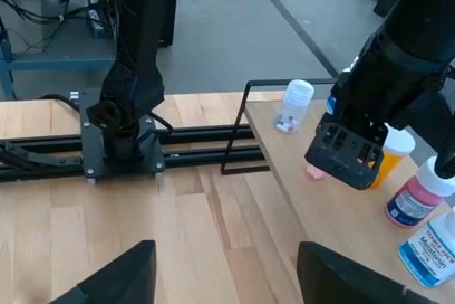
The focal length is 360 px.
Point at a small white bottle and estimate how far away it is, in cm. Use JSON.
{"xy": [292, 111], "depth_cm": 45.4}
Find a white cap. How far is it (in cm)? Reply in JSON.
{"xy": [443, 188], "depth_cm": 34.6}
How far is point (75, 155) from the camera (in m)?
0.597
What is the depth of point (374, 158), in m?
0.288
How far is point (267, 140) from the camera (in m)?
0.461
